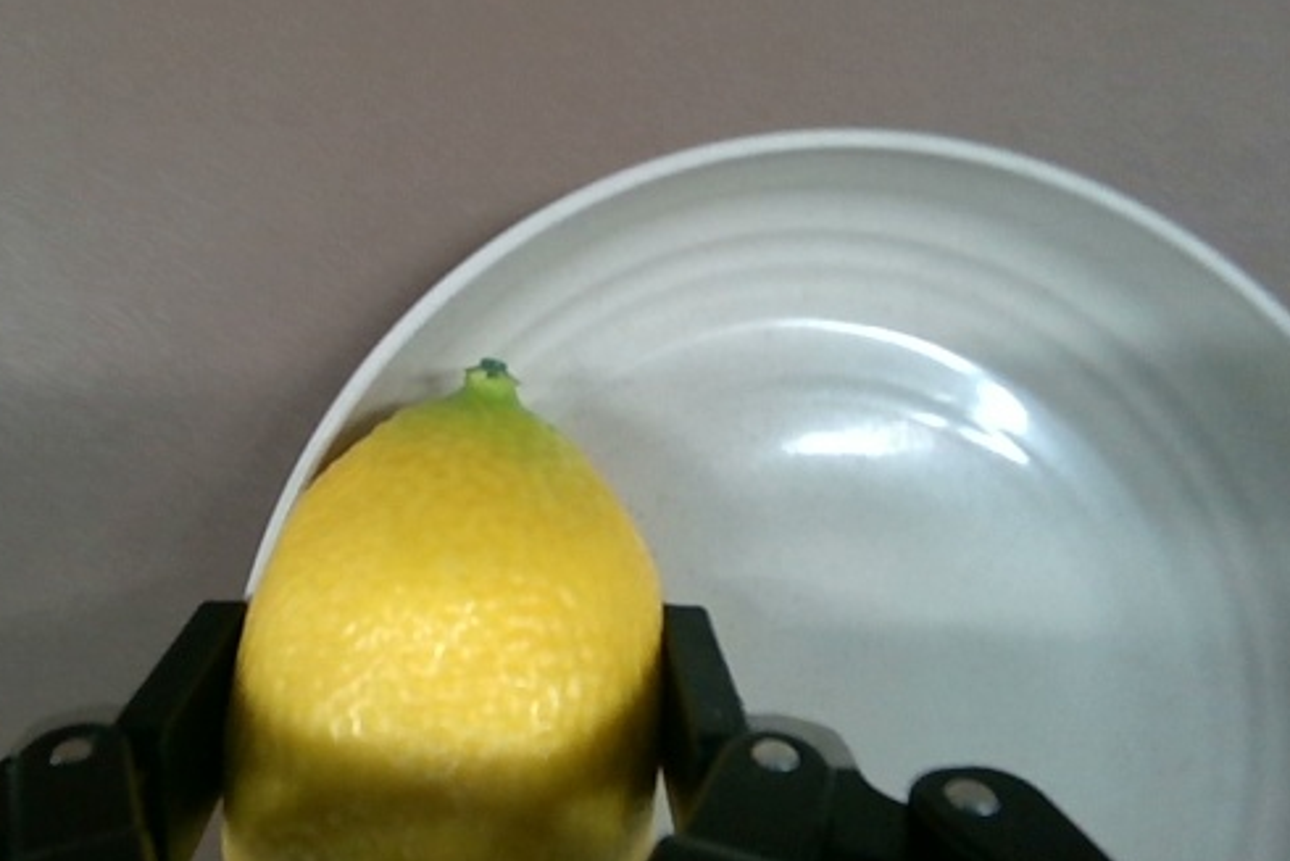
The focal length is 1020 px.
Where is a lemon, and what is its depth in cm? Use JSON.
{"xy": [446, 680], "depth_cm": 12.1}
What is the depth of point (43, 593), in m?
0.178
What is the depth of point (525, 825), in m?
0.118
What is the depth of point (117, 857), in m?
0.087
